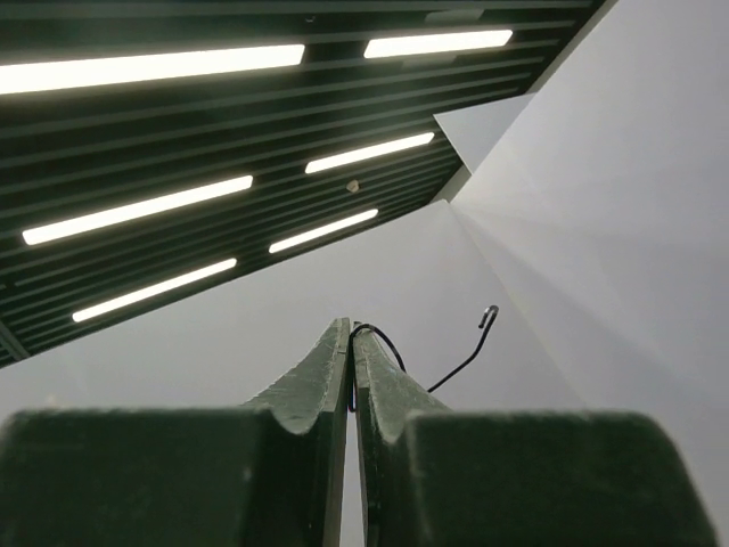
Input: Figure out whether the spot at (212, 214) or the spot at (47, 196) is nearer the camera. Tell me briefly.
Output: Going with the spot at (47, 196).
Input: Depth estimate for the spot at (431, 59), please. Tell me briefly.
Output: Roughly 2.66m from the viewpoint.
Input: I'd like the distance from the camera to the spot at (185, 174). Tell me briefly.
Output: Depth: 2.31m.
Input: How far from the camera would you say the spot at (56, 440) is? Tell me briefly.
Output: 0.03m.
Input: Estimate the real-world distance between the spot at (431, 59) and the spot at (47, 196). Answer in a sentence.
Output: The distance is about 2.17m.
Input: Find the depth of the spot at (130, 75). Tell me briefly.
Output: 1.65m.
Input: What distance separates the spot at (56, 440) from the spot at (212, 214)? Tell me briefly.
Output: About 2.97m, straight-line.
